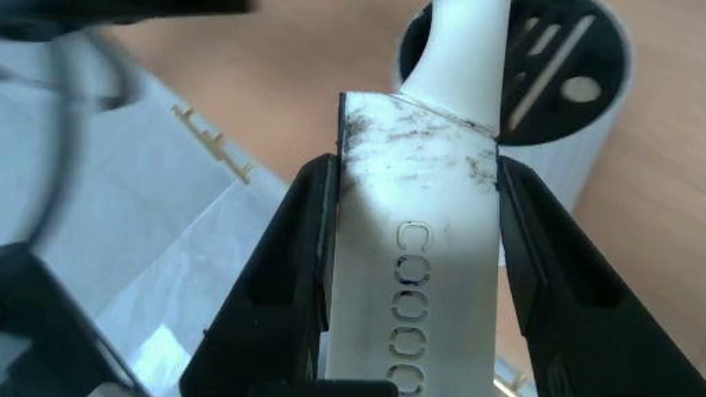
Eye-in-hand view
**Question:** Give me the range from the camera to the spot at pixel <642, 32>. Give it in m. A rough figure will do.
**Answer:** 0.52 m

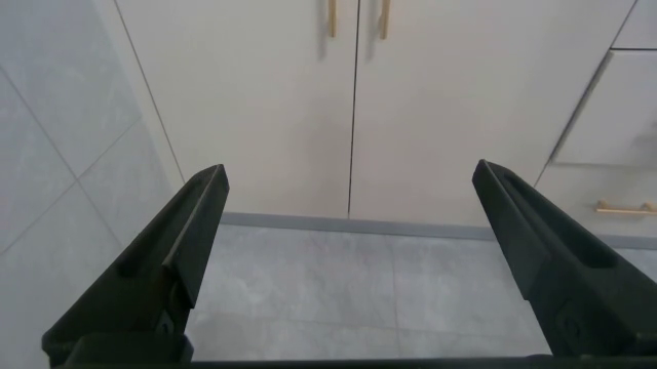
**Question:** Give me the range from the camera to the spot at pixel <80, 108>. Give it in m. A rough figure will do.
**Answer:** 0.53 m

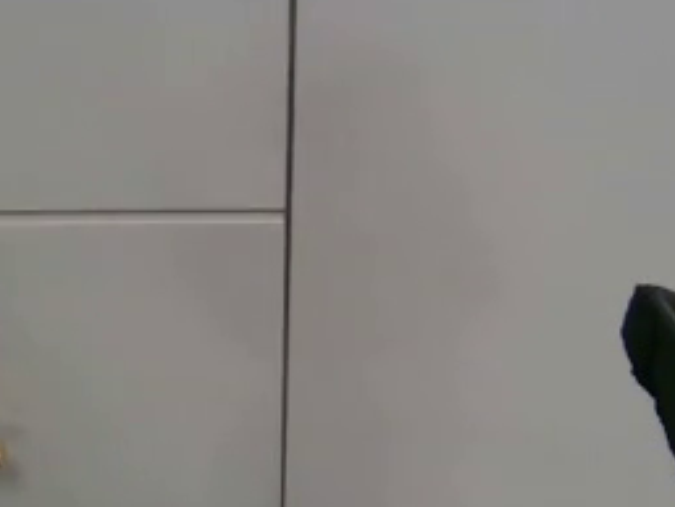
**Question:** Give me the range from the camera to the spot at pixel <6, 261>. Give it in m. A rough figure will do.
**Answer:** 0.33 m

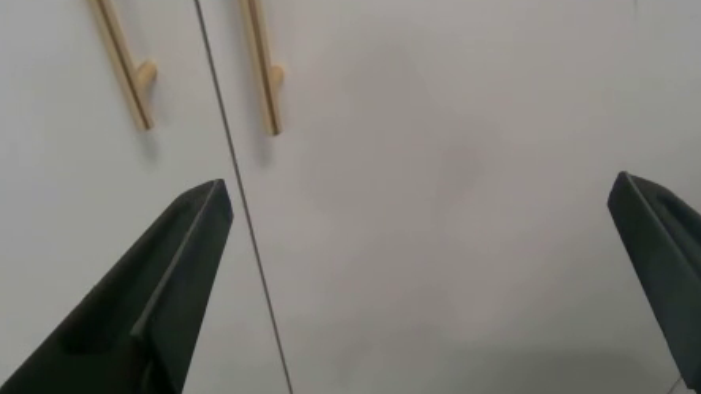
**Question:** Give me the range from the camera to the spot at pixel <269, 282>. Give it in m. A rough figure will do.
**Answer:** 0.43 m

